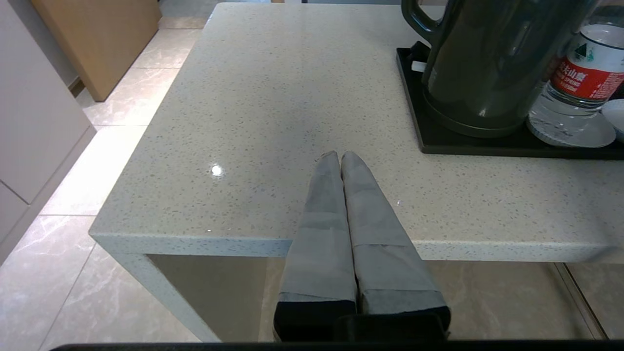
Distance of the tray bottle at (580, 83) from the lens (centimeters)? Use a full sentence.
Along the camera's viewing axis, the tray bottle at (580, 83) is 34.7 cm out.
Please determine how far apart the bench at (243, 121) and the tray bottle at (580, 83) are. In centimeters, please. Use a full sentence.
The distance separating the bench at (243, 121) and the tray bottle at (580, 83) is roughly 40.2 cm.
Out of the kettle at (487, 63) and the bench at (243, 121), which one is the farther away? Use a full sentence.
Of the kettle at (487, 63) and the bench at (243, 121), the camera is farther from the bench.
Compute the norm of the vector from the spot at pixel (521, 147) to the kettle at (487, 63). In centimeters, please. Use a full sentence.
The real-world distance between the spot at pixel (521, 147) and the kettle at (487, 63) is approximately 11.7 cm.
Could you work out the distance between the spot at pixel (212, 243) and the spot at pixel (110, 41) (centimeters)? Use a full sentence.
The Euclidean distance from the spot at pixel (212, 243) to the spot at pixel (110, 41) measures 205.3 cm.
I'm wondering how far the spot at pixel (92, 106) is from the spot at pixel (83, 302). In centimeters, please. Use a full sentence.
Going straight from the spot at pixel (83, 302) to the spot at pixel (92, 106) covers 129.5 cm.
Is the spot at pixel (83, 302) further back in the scene than the spot at pixel (110, 41)?
nope
Estimate the real-world distance between the spot at pixel (327, 115) and the spot at pixel (301, 21). In centimeters, please. Use a full sentence.
The straight-line distance between the spot at pixel (327, 115) and the spot at pixel (301, 21) is 30.9 cm.
